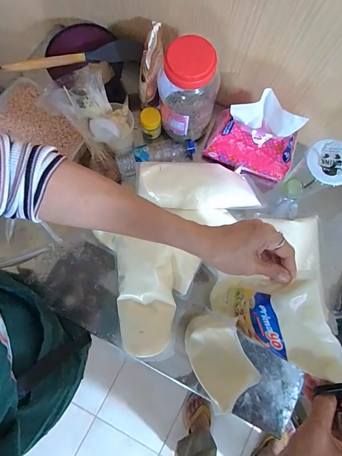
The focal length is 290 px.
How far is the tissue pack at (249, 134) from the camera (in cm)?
58.1
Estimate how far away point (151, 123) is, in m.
0.62
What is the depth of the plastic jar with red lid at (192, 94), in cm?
55.8
